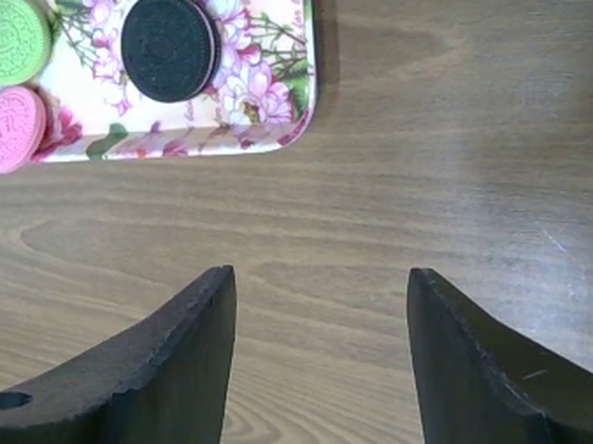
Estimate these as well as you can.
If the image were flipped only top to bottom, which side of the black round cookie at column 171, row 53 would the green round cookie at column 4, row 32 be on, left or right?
left
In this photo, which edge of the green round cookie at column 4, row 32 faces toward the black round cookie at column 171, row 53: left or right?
right
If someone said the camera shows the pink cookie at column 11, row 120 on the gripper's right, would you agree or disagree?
disagree
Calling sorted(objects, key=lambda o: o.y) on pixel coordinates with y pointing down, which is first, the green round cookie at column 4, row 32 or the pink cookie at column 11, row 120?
the green round cookie
